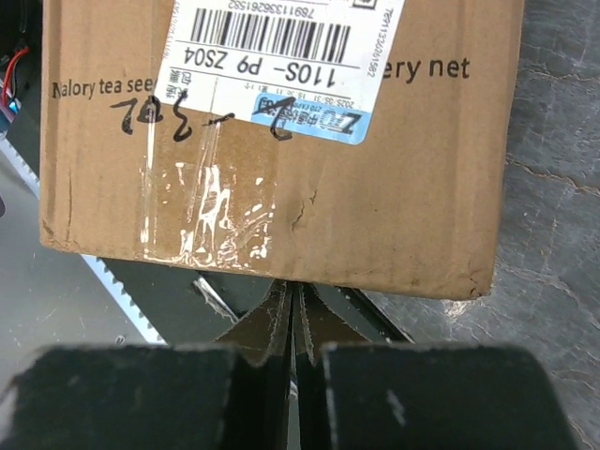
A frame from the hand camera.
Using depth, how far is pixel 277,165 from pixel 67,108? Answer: 0.091 m.
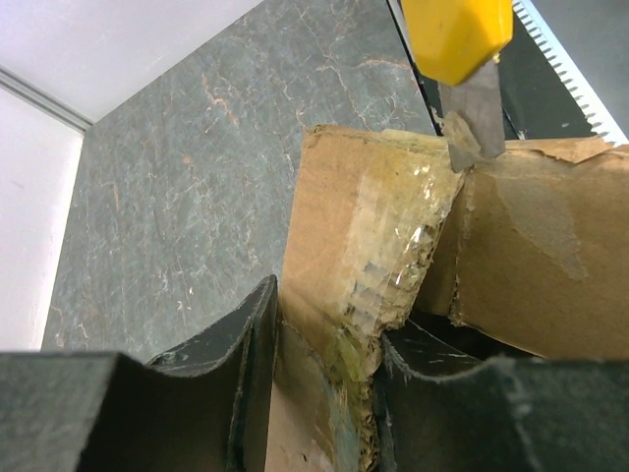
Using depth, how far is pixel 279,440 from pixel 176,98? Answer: 0.716 m.
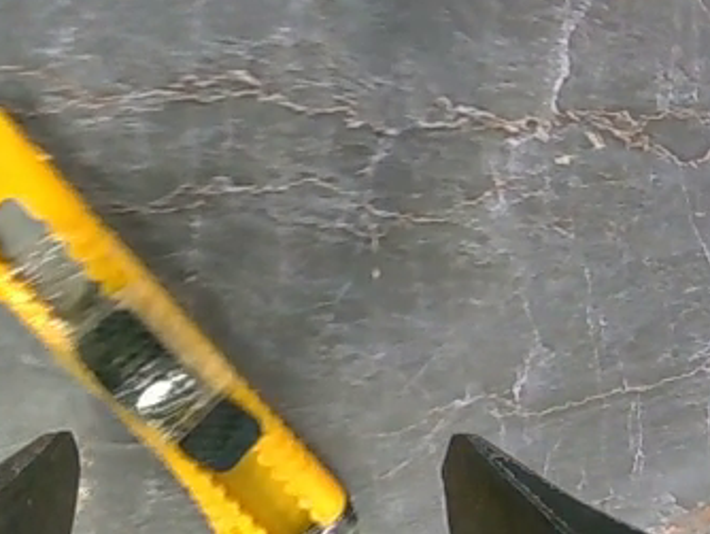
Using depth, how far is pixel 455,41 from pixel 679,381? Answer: 0.099 m.
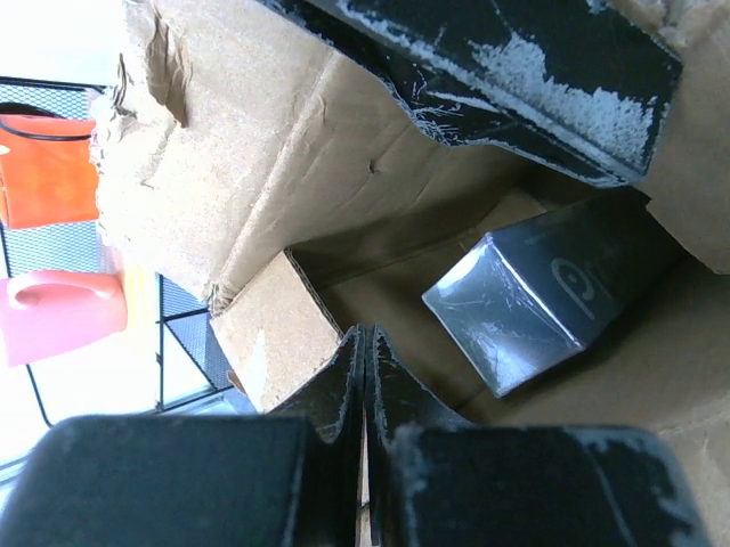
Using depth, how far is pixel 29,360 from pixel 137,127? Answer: 0.371 m.
